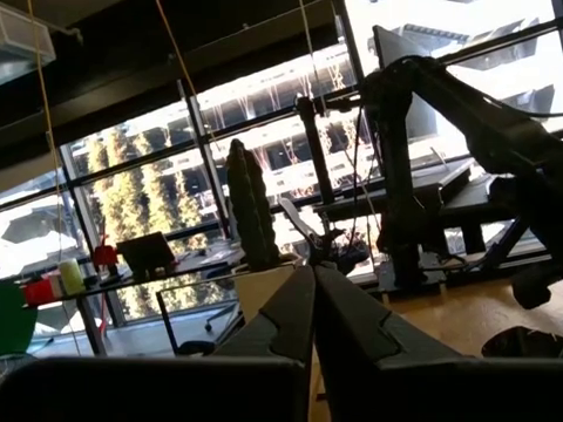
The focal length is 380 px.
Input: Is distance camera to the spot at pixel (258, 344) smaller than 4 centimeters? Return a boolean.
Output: False
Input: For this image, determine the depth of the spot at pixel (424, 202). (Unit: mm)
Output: 1104 millimeters.
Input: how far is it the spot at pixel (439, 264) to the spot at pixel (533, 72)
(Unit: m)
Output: 2.730 meters.
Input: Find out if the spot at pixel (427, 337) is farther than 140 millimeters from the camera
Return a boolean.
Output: False
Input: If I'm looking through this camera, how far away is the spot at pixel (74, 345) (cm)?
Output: 304.7 centimeters.
